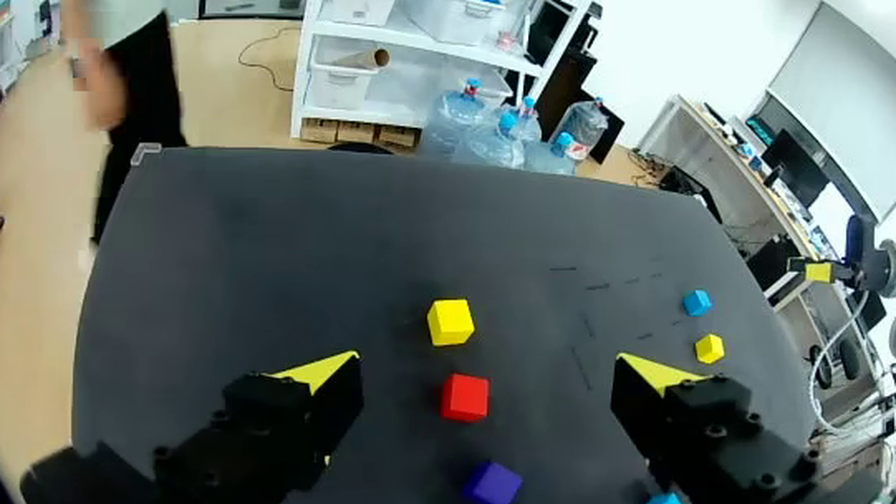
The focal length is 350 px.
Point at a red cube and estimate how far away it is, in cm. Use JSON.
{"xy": [464, 402], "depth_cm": 24.2}
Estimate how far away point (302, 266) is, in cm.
28.9
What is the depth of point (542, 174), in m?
0.560
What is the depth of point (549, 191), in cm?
53.4
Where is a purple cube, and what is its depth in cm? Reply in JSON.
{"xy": [494, 484], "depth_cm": 20.2}
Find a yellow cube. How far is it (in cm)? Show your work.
Location: (449, 319)
Edge pixels: (448, 301), (452, 344)
Span in the image = sqrt((452 - 448)^2 + (344 - 301)^2) = 43 px
Actual span ≈ 3.8 cm
Distance from the camera = focal length * actual span / span in the image = 350 * 3.8 / 43 = 30.9 cm
